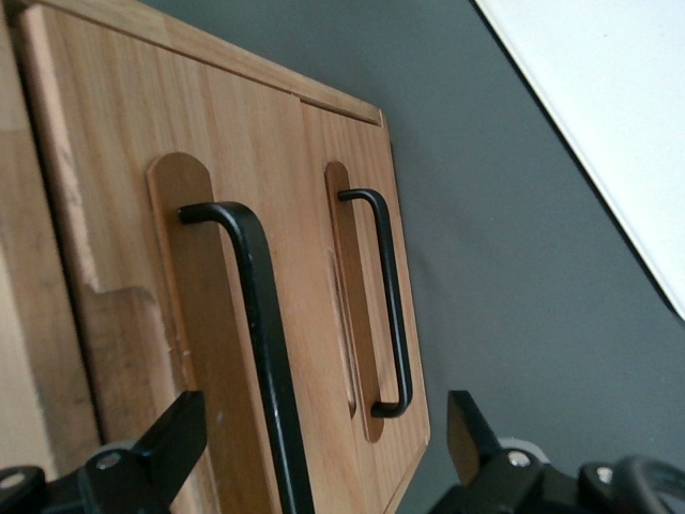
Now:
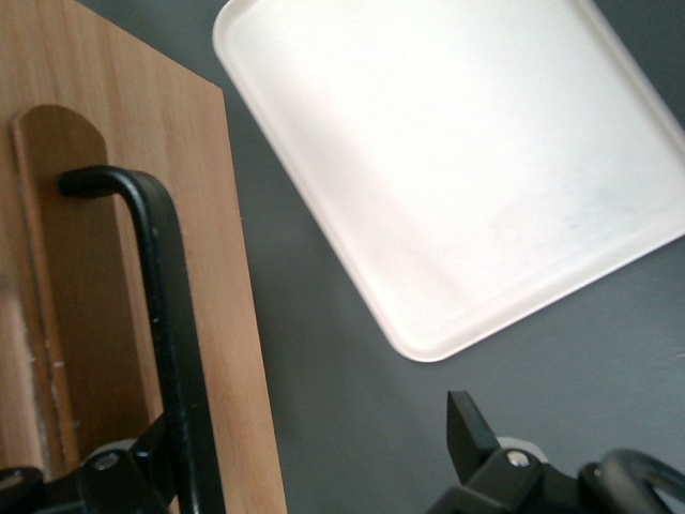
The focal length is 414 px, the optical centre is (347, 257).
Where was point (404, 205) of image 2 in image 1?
out of view
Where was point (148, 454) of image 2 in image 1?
on the gripper
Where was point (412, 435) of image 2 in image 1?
out of view
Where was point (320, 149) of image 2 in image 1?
[601, 84]
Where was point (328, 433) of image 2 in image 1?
[579, 406]
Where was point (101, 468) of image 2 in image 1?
on the gripper
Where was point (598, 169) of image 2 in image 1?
out of view
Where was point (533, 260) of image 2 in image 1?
out of view
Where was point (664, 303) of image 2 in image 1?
out of view
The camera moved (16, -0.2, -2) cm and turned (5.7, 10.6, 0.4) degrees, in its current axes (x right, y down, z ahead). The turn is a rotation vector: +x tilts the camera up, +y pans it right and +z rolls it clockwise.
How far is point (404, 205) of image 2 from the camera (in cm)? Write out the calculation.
Same point in image 1: out of view, so can't triangulate
Depth ≈ 36.6 cm
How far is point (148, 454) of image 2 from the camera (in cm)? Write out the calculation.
Same point in image 1: it moves with the camera, so can't triangulate
Depth ≈ 10.4 cm
